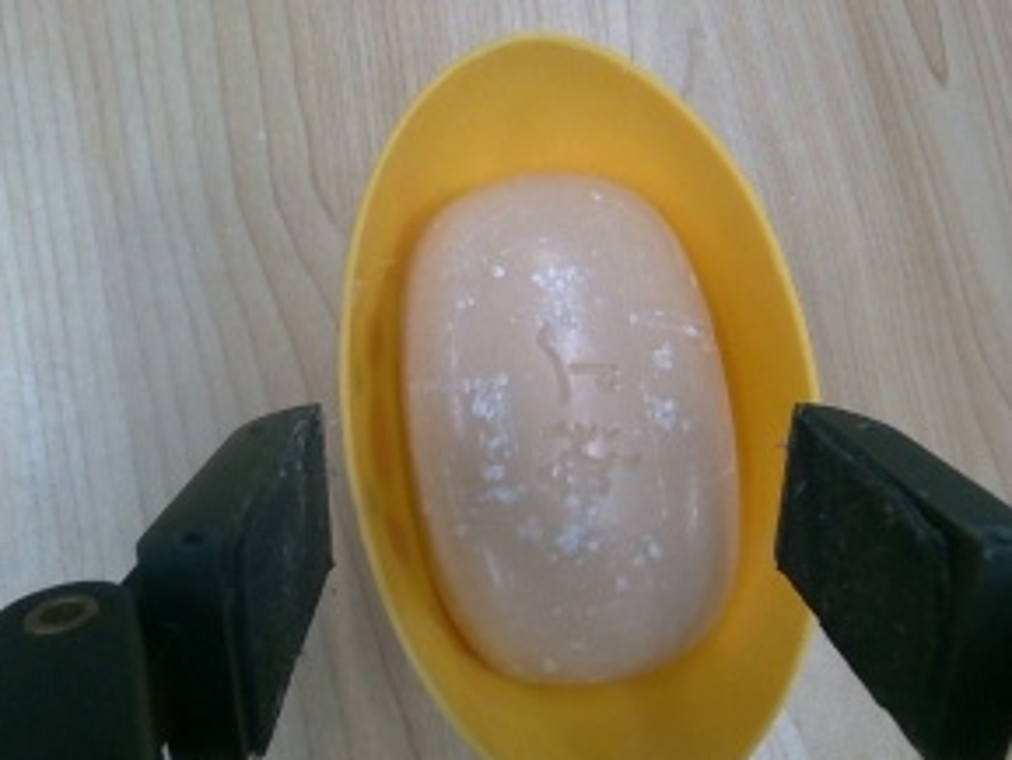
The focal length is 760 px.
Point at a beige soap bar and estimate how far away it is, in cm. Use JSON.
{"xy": [565, 394], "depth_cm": 10.7}
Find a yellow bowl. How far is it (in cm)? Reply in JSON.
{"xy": [618, 751], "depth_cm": 10.6}
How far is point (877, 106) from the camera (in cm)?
18.7
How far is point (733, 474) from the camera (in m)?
0.116
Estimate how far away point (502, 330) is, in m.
0.110
